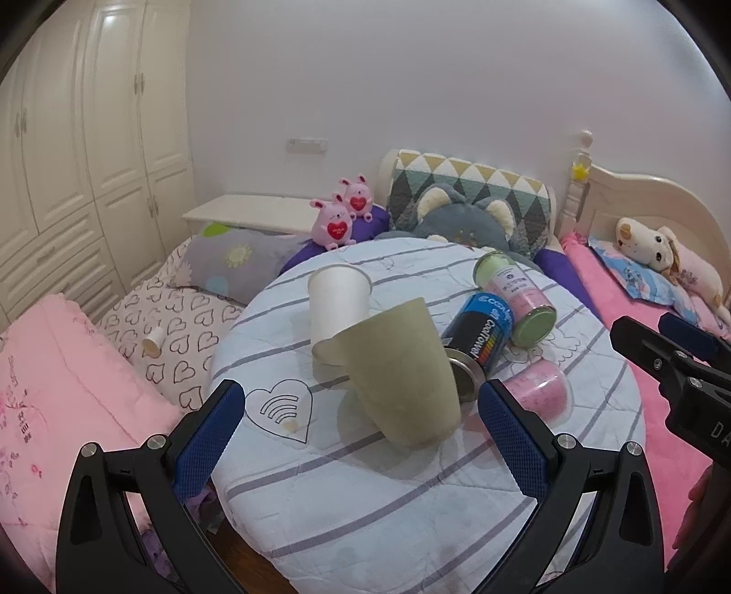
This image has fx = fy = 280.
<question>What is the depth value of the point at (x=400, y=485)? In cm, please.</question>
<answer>17.7 centimeters</answer>
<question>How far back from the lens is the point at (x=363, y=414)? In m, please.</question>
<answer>0.228 meters</answer>
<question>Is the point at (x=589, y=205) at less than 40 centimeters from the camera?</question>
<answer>no</answer>
